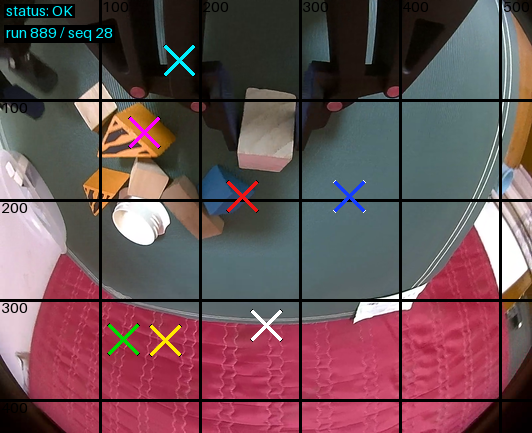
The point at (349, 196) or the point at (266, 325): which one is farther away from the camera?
the point at (266, 325)
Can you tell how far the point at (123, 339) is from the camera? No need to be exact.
35 centimeters
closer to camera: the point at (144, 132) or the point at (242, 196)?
the point at (144, 132)
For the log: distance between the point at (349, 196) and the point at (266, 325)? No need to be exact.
36 centimeters
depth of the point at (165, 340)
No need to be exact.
37 centimeters
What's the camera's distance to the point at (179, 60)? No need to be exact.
5 centimeters
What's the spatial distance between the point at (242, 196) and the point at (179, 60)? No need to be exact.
11 centimeters
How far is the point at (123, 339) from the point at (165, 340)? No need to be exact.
14 centimeters
